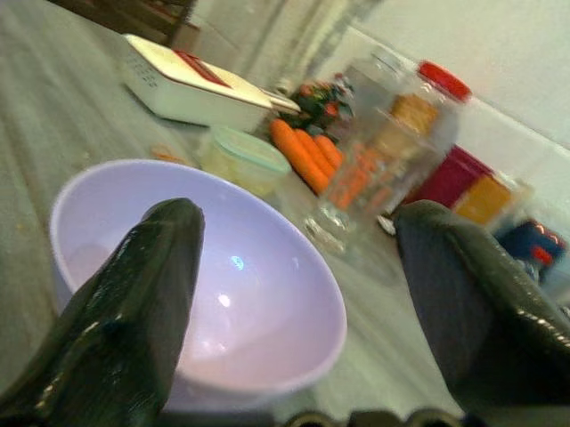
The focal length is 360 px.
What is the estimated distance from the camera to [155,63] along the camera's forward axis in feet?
1.323

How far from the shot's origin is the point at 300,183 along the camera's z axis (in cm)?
49.6

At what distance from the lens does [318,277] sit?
20.8cm

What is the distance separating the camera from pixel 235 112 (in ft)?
1.608

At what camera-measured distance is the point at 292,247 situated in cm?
22.4

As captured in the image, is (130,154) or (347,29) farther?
(347,29)

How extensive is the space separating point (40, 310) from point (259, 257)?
4.56 inches

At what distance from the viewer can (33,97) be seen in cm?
30.0

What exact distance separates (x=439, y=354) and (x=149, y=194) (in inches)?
6.45

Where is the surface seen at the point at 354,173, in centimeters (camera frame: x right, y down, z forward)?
(7.0, -3.7, 36.9)

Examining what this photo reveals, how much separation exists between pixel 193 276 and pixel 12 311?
4.72 inches

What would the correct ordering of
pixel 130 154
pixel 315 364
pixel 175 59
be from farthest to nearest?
pixel 175 59, pixel 130 154, pixel 315 364

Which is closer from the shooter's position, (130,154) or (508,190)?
(130,154)

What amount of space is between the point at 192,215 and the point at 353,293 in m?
0.275

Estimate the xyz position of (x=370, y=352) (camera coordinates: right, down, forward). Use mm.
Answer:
(65, 110, 277)

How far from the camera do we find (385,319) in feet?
1.087

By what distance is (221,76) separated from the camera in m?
0.499
